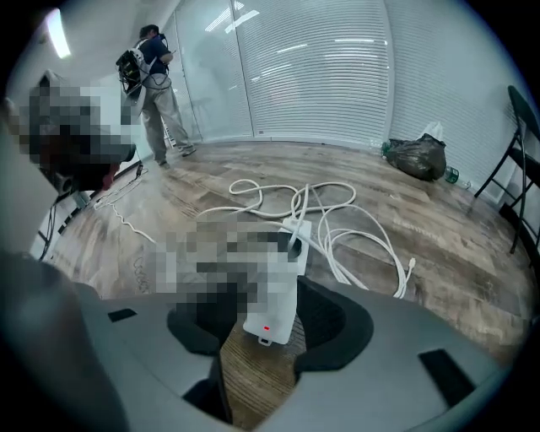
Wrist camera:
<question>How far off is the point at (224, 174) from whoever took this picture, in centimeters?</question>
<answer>about 56.7 centimeters</answer>
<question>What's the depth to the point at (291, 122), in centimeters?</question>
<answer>about 88.2 centimeters</answer>
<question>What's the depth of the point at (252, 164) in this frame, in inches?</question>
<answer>about 23.8 inches</answer>
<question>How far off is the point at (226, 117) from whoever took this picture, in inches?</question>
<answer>about 47.6 inches</answer>
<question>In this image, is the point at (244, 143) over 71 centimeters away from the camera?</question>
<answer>yes</answer>
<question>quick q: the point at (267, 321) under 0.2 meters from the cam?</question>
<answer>yes</answer>
